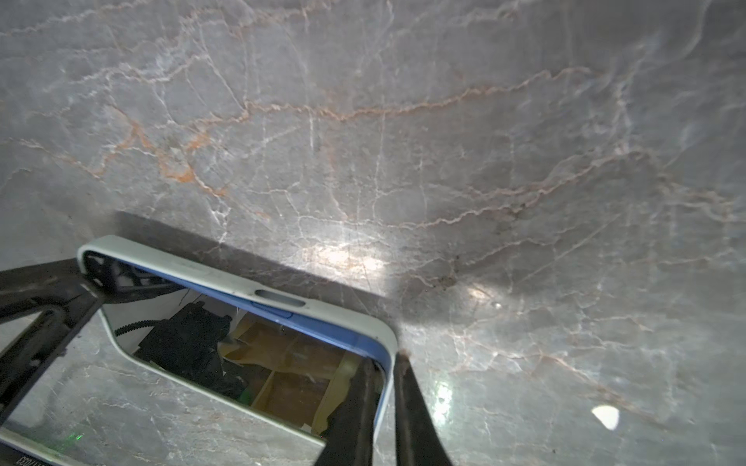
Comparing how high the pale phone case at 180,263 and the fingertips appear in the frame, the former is higher.
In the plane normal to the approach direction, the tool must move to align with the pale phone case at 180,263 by 8.7 cm left and 2.1 cm up.
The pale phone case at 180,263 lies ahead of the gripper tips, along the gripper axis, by 3.5 cm.
